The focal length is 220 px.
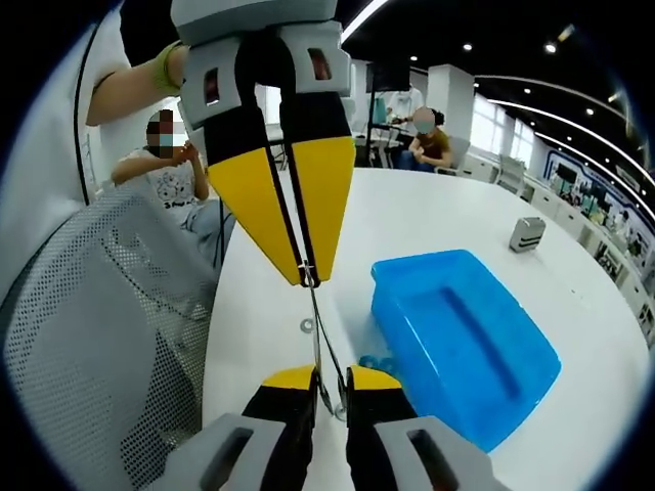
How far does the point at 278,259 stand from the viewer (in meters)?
0.065

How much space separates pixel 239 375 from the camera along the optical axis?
145 millimetres

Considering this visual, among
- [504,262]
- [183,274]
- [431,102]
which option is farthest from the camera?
[431,102]

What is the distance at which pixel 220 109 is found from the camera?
5.7cm

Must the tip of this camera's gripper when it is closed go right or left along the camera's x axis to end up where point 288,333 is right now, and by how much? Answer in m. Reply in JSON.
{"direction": "left", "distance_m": 0.042}

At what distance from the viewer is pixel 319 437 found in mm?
112

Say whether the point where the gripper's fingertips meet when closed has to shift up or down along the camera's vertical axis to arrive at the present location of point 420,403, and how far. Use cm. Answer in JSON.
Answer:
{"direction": "down", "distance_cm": 4.1}

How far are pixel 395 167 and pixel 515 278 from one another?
192.7 cm

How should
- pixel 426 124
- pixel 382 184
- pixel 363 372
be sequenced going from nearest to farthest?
pixel 363 372, pixel 382 184, pixel 426 124

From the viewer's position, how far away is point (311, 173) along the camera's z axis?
6.2 cm

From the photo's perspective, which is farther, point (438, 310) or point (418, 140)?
point (418, 140)

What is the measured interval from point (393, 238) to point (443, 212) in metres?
0.200

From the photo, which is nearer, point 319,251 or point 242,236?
point 319,251

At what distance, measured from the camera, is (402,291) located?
0.669 feet

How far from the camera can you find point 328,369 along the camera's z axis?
0.513 feet

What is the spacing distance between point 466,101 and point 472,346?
14.090 feet

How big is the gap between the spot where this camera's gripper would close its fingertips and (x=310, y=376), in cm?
4.5

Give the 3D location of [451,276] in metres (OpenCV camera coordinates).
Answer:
(0.134, 0.017, 0.214)

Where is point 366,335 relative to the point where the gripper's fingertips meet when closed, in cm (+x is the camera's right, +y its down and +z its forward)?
(2.8, 0.4, 5.9)

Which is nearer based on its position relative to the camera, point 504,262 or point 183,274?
point 183,274

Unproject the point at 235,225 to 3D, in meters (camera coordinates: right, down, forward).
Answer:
(-0.161, -0.061, 0.340)

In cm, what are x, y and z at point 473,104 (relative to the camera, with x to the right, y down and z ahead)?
(256.6, -282.2, 247.3)

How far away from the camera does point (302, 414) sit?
0.059 metres

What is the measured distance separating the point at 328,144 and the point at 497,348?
0.729 ft

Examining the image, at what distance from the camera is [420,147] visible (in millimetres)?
1685

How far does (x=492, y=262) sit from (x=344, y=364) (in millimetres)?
291

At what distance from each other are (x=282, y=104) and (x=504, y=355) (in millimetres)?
248
